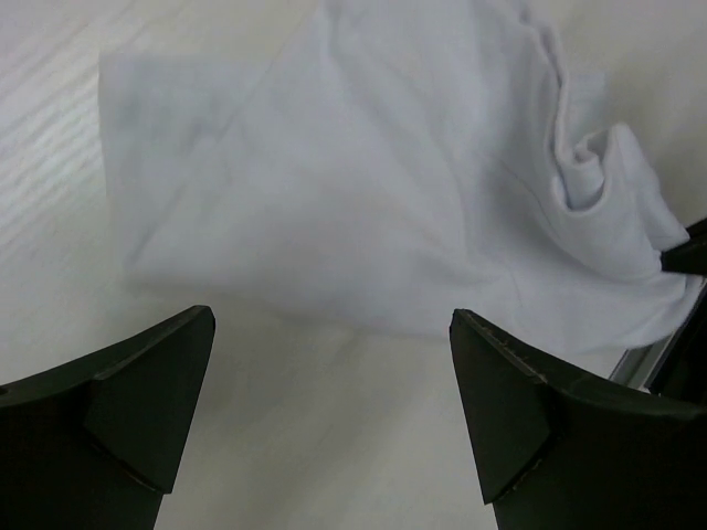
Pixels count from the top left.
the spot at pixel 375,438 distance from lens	10.1 inches
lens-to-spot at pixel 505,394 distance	3.9 inches
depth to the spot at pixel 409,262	9.8 inches
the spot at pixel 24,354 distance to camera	7.0 inches
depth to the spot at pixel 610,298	11.1 inches
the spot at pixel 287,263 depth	8.7 inches
